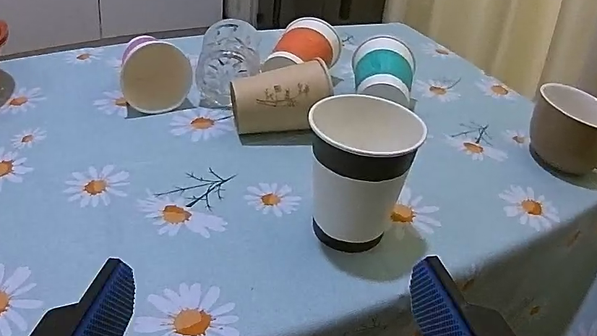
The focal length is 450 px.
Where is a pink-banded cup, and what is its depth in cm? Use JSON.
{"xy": [154, 73], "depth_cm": 43.2}
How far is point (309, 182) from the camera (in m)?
0.372
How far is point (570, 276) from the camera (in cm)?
40.1
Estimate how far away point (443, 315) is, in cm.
9.4
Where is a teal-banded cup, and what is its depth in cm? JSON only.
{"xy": [382, 68], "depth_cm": 44.2}
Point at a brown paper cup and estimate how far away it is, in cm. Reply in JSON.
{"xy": [281, 103], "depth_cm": 39.8}
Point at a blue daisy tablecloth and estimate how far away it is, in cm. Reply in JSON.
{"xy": [56, 216], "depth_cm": 31.2}
